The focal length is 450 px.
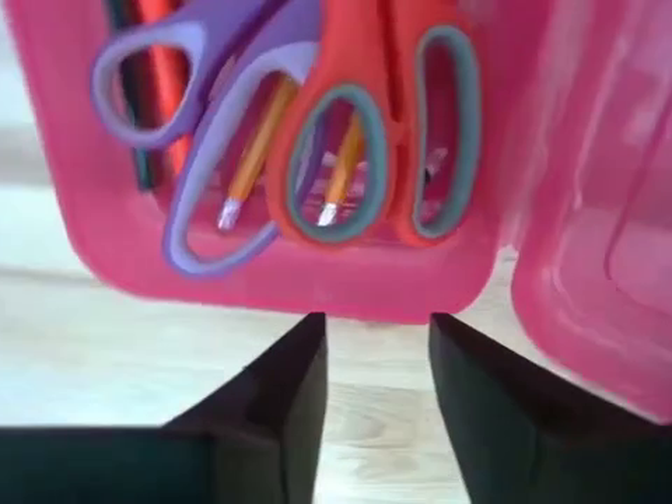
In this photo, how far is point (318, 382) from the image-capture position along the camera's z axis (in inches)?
3.49

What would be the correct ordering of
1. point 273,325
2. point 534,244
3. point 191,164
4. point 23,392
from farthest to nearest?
point 23,392 → point 273,325 → point 534,244 → point 191,164

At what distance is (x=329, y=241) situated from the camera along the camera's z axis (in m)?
0.136

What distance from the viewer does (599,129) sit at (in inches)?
6.10

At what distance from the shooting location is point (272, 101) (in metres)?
0.136

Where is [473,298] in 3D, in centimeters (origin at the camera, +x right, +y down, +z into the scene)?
(5.8, 2.0, 19.0)

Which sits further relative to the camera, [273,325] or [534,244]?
[273,325]

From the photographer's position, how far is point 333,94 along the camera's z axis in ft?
0.401

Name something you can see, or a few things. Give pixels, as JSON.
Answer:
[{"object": "pink box", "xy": [307, 273]}]

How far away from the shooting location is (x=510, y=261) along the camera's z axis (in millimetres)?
181

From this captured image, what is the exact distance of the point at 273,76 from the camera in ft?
0.431

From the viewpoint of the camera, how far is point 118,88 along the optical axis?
142 mm

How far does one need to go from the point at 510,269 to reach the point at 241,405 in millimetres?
146

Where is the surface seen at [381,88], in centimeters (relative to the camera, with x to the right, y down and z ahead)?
(1.3, -4.5, 12.6)

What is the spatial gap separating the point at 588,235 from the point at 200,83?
15.0cm

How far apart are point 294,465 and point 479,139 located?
11.8 centimetres

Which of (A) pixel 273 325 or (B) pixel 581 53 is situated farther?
(A) pixel 273 325

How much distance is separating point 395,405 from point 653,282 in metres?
0.126
